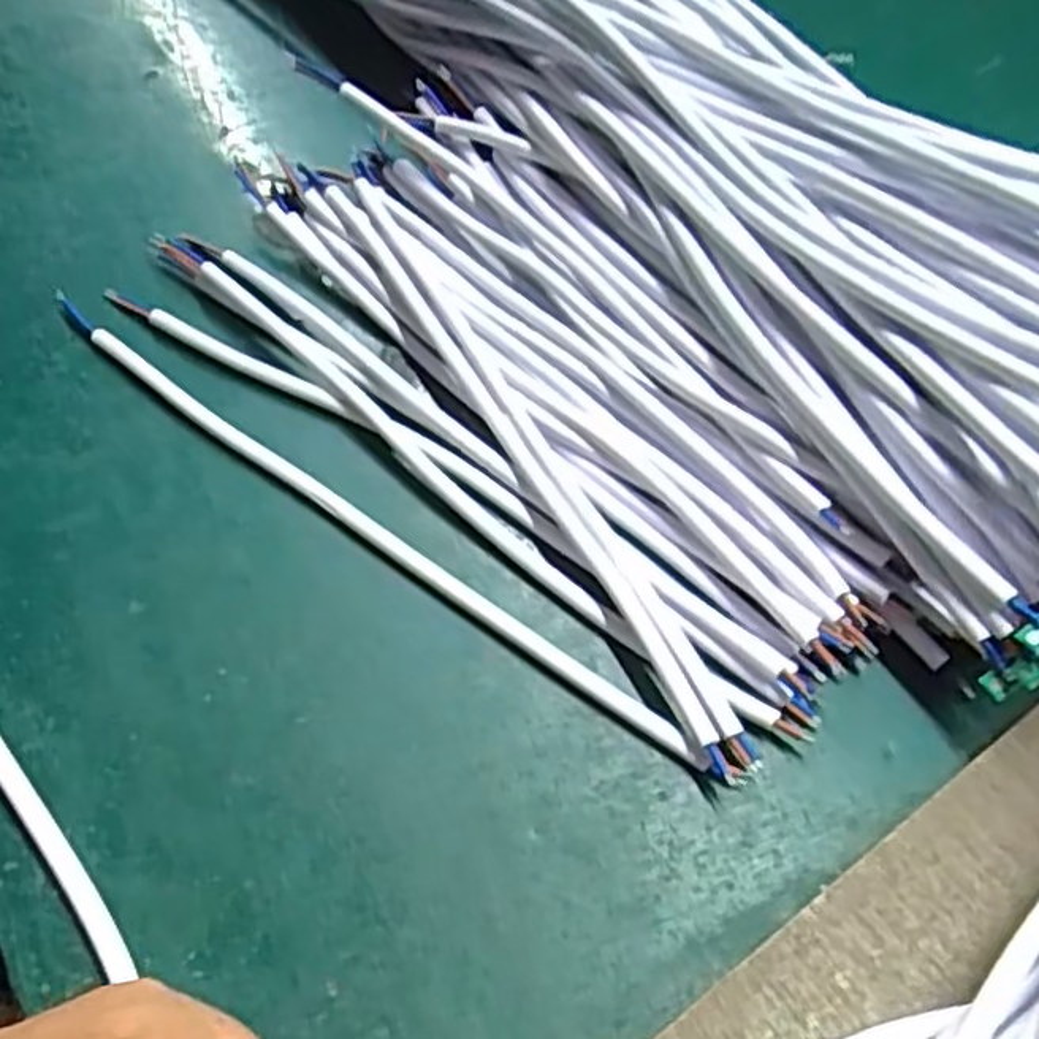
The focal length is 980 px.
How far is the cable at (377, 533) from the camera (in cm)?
31.6
